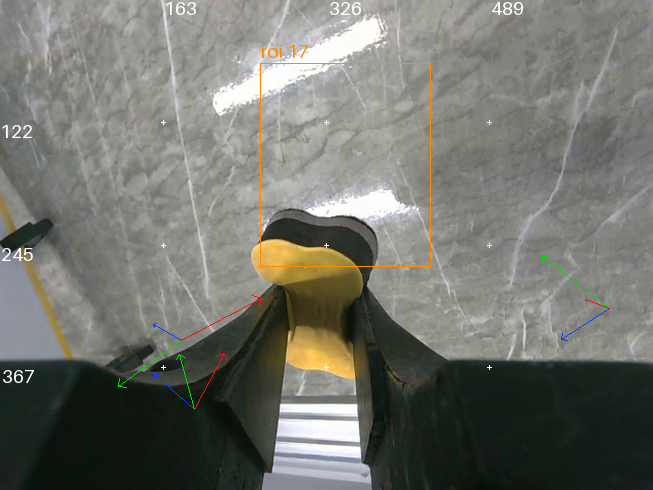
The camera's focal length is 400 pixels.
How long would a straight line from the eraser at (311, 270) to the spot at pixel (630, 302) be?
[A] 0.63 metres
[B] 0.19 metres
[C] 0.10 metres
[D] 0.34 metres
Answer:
B
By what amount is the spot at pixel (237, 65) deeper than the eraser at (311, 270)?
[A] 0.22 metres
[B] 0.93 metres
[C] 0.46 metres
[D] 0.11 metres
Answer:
D
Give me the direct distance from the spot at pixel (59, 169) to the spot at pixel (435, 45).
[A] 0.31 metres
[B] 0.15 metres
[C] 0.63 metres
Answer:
A
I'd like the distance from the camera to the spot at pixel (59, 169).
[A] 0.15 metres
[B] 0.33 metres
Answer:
B
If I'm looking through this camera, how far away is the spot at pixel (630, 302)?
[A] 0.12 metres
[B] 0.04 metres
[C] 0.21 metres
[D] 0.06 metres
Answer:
C
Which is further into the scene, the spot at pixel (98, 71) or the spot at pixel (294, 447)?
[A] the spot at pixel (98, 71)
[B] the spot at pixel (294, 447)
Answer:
B
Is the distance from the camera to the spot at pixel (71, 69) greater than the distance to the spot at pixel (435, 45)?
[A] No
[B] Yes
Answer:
B
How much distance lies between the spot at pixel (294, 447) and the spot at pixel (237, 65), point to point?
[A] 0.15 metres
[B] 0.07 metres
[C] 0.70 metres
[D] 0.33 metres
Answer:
D
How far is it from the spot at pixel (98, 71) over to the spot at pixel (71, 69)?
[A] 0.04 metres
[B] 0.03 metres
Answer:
B
